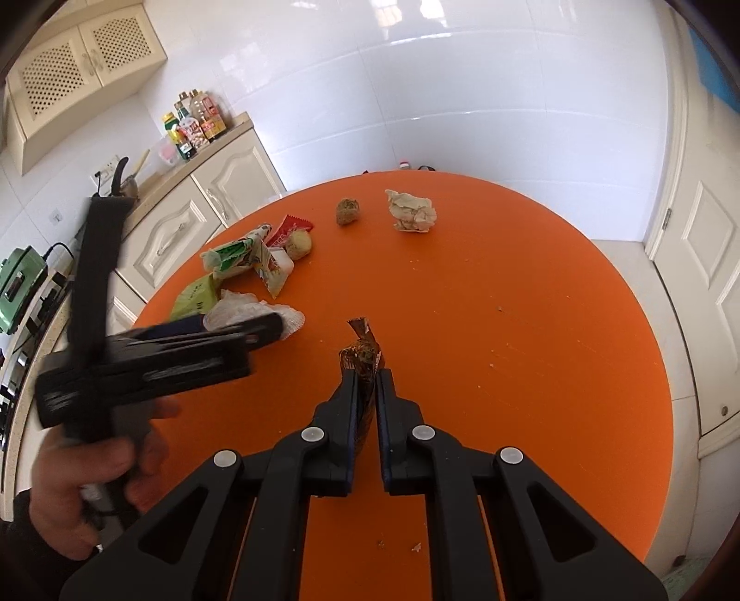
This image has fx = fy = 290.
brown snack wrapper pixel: (363, 351)
